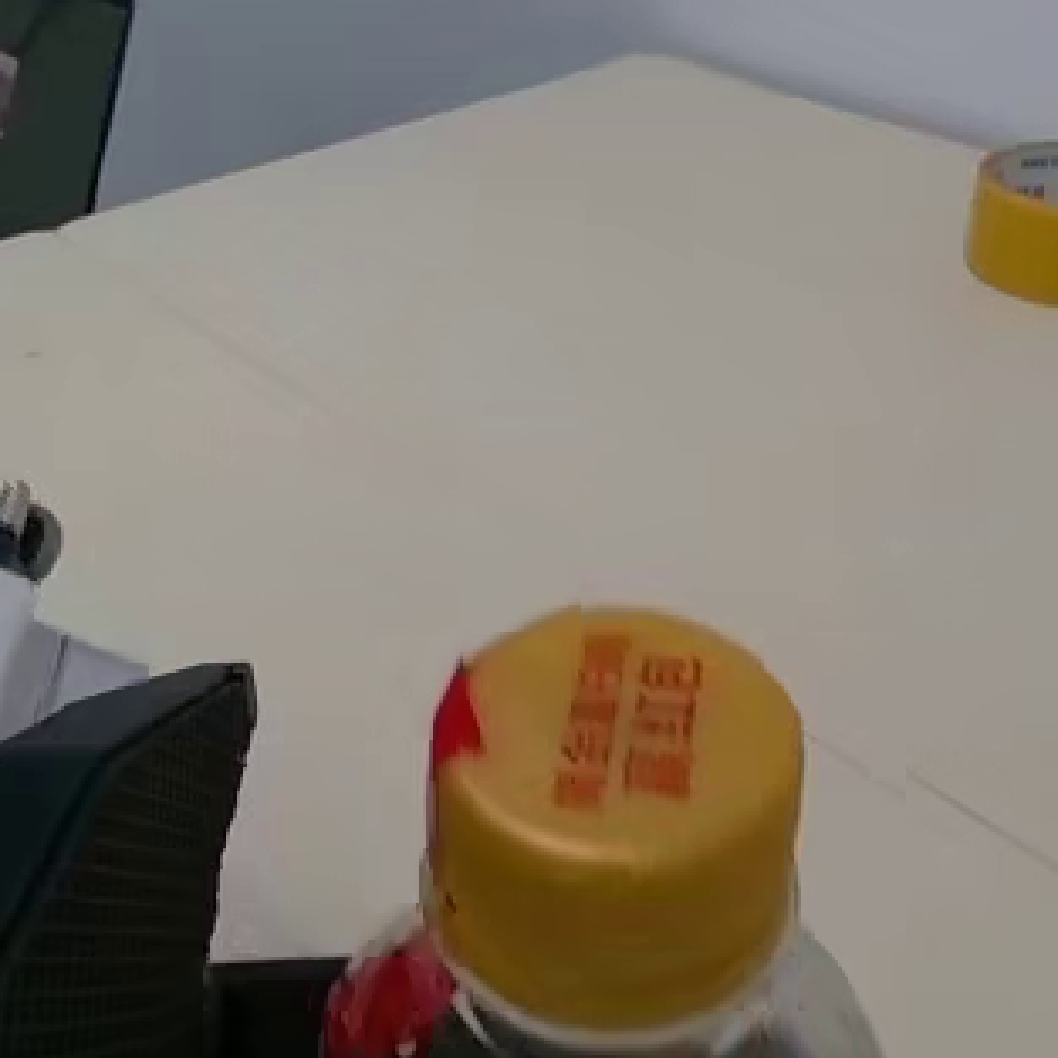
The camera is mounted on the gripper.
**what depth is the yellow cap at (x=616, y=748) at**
0.092 m

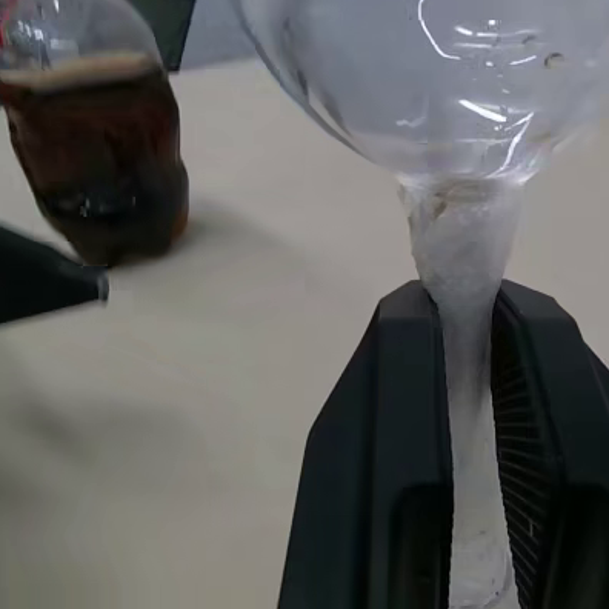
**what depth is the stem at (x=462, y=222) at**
0.080 m

